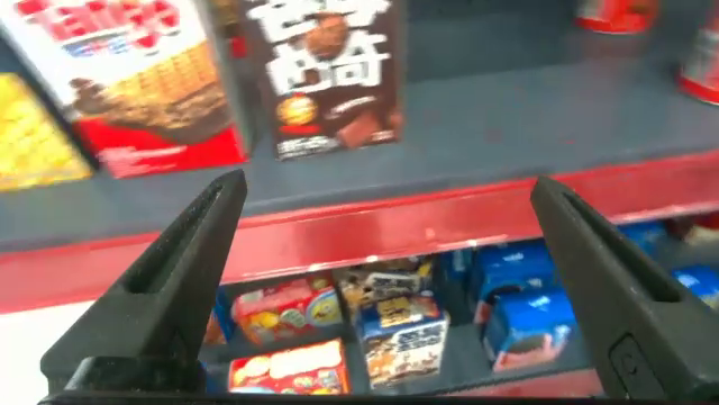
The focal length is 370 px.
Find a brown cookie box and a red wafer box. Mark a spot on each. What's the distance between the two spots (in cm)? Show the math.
Brown cookie box: at (326, 68), depth ≈ 22.2 cm
Red wafer box: at (135, 90), depth ≈ 22.4 cm
Difference in the image plane ≈ 11.7 cm
Depth difference = 22.4 - 22.2 = 0.2 cm
Total distance = √(difference in the image plane² + depth difference²) = √(11.7² + 0.2²) = 11.7 cm
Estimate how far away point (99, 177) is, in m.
0.270
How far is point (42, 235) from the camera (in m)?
0.230
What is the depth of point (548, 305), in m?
0.462
